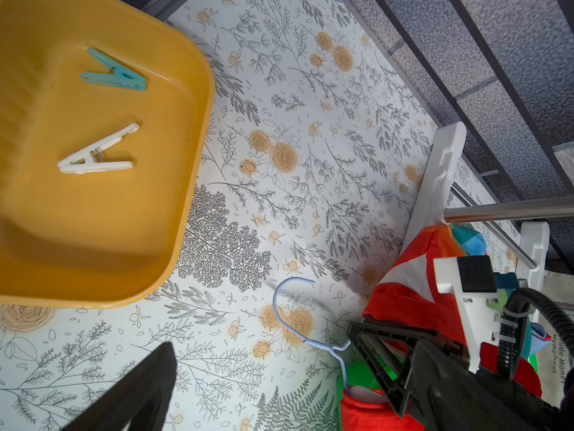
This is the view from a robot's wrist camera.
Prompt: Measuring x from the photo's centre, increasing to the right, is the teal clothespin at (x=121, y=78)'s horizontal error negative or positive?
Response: negative

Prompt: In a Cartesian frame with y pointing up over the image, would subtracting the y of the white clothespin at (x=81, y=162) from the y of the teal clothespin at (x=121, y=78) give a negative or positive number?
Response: positive

